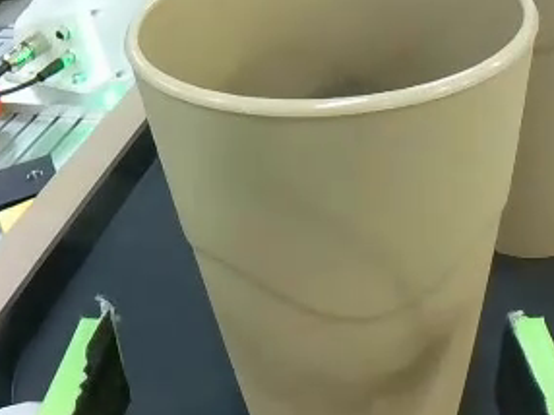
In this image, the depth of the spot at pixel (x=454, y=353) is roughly 17 centimeters.
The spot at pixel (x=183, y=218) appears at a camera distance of 15 centimeters.
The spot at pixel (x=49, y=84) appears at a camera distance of 75 centimeters.
